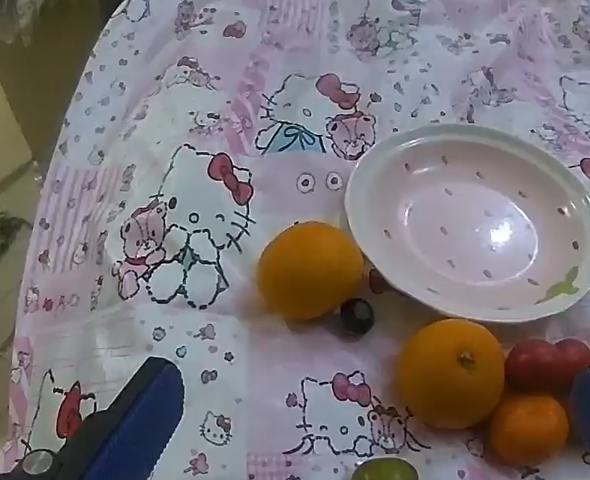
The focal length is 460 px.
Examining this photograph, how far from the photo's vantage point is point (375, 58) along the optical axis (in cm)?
47.8

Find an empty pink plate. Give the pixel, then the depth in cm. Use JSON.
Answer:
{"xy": [474, 222], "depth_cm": 33.8}

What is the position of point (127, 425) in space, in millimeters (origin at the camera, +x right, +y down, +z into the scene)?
(-35, 37, 84)

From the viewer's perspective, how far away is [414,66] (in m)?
0.450

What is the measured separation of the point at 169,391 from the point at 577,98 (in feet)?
1.679

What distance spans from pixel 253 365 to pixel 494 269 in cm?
18.0

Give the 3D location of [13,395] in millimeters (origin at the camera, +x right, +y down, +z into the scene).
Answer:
(-218, 115, 289)

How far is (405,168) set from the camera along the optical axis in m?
0.366

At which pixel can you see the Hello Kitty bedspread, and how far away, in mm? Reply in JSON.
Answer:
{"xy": [448, 49], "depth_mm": 485}

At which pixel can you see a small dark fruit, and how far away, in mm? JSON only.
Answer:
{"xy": [357, 313], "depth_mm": 273}

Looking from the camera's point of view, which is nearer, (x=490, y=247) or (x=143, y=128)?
(x=490, y=247)

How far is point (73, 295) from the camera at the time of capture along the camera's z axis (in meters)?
0.319

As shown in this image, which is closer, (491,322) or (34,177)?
(491,322)

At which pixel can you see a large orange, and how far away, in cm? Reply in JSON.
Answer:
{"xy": [310, 268], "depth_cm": 26.0}

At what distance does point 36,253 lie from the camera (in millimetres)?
344

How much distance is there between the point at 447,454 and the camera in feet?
0.732

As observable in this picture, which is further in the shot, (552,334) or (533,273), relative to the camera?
(533,273)

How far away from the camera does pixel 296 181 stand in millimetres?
352

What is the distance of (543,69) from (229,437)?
20.23 inches

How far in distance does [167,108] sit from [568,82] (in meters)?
0.440

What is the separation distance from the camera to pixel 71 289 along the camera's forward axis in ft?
1.064
